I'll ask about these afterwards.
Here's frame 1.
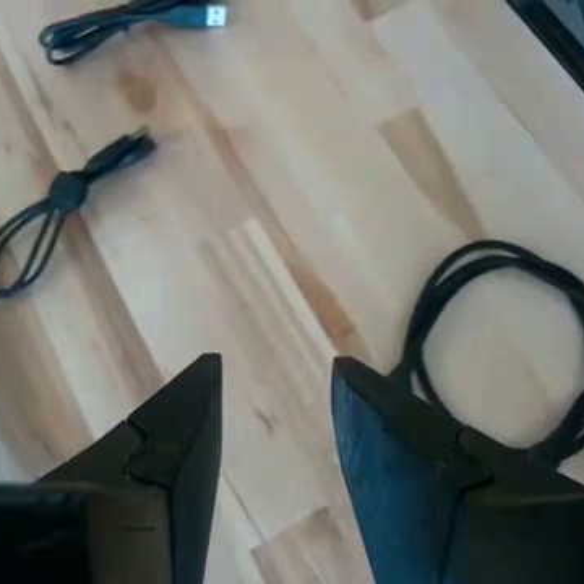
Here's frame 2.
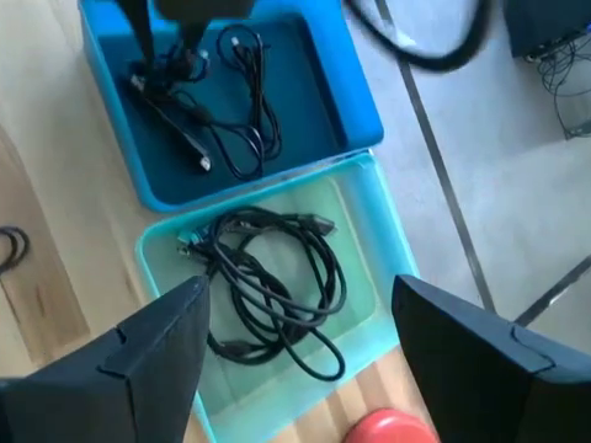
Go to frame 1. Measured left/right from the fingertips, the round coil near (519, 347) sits 14.3 centimeters right.
